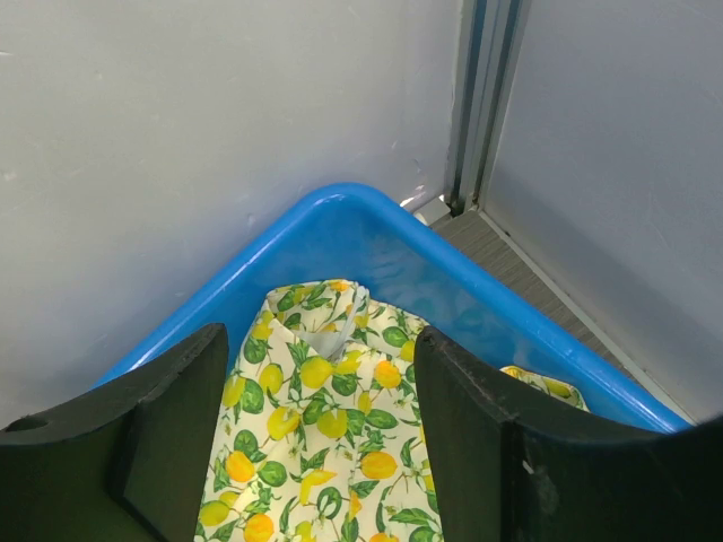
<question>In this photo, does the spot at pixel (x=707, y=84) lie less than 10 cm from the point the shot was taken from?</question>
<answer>no</answer>
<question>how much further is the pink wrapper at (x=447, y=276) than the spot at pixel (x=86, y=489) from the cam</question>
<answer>not in frame</answer>
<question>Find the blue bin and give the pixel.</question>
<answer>(x=353, y=226)</answer>
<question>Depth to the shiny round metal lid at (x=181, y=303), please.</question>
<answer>no shiny round metal lid in this image</answer>
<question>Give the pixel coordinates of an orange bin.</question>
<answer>not in view</answer>
